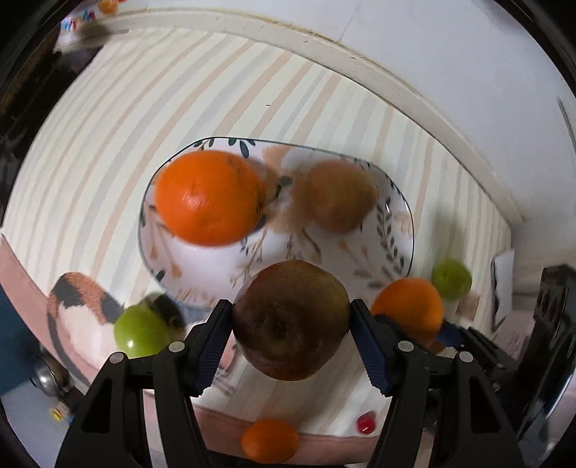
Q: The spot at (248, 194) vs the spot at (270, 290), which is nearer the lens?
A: spot at (270, 290)
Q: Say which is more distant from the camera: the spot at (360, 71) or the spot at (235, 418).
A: spot at (360, 71)
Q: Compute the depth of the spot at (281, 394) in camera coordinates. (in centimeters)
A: 20.3
